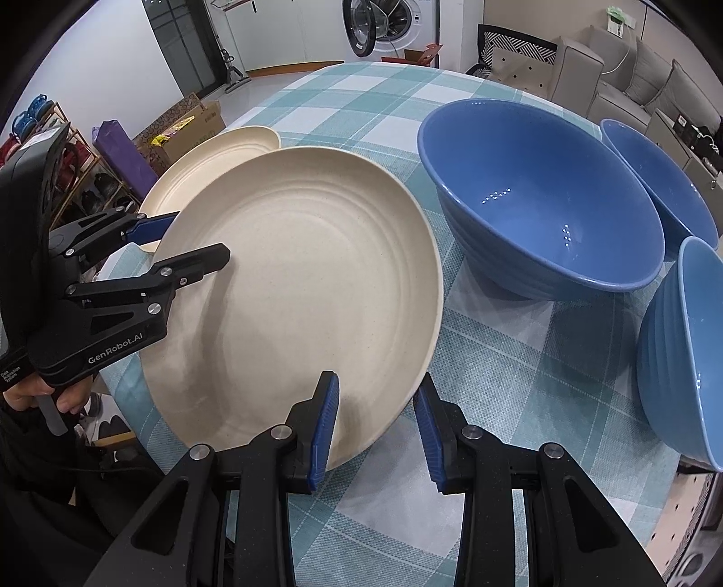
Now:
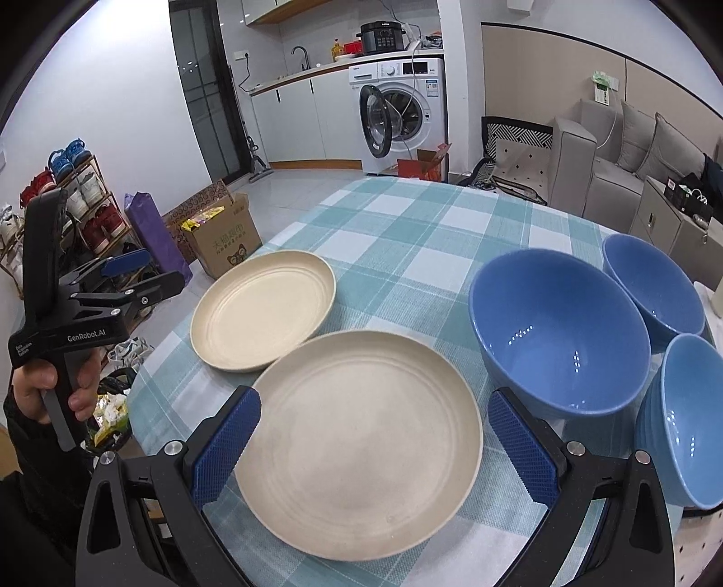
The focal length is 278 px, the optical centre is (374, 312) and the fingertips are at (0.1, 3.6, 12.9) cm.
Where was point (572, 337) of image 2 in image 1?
[563, 212]
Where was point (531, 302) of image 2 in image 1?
[507, 161]
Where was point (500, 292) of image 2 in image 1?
[466, 141]
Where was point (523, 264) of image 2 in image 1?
[497, 114]
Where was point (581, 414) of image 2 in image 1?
[580, 281]
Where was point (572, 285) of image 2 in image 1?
[562, 150]
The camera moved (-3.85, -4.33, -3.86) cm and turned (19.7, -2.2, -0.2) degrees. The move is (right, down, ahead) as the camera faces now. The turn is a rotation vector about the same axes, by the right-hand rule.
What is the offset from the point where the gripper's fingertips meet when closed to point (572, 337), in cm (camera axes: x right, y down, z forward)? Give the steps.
Match in image 1: (563, 212)
Lens distortion: too large to triangulate
Depth ≈ 22.2 cm
Right of the camera ≈ 19.6 cm
Down from the camera ≈ 2.5 cm
Offset = (right, down, depth) − fingertips = (19.6, 2.5, 22.2) − (0.1, 3.6, 12.9) = (19.5, -1.1, 9.3) cm
Between the fingers? no
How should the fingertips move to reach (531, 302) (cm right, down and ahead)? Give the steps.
Match in image 1: (507, 161)
Lens distortion: too large to triangulate
Depth ≈ 24.0 cm
Right of the camera ≈ 15.3 cm
Down from the camera ≈ -1.0 cm
Offset = (right, down, depth) − fingertips = (15.3, -1.0, 24.0) − (0.1, 3.6, 12.9) = (15.2, -4.6, 11.1) cm
Between the fingers? no
